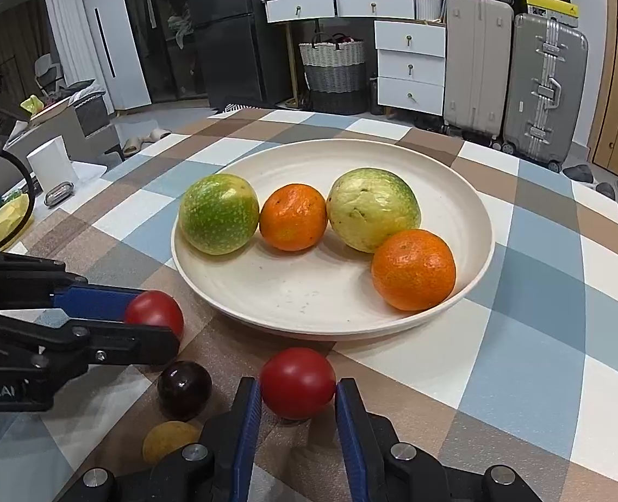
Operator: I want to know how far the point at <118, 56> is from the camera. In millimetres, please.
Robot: 2369 mm
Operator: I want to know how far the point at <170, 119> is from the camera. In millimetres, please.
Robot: 2297 mm
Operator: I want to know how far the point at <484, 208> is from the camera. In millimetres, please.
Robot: 188 mm
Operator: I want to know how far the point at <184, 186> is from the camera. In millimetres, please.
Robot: 300 mm
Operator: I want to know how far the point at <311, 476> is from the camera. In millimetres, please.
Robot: 107 mm
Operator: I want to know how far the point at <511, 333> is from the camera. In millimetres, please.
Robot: 150 mm
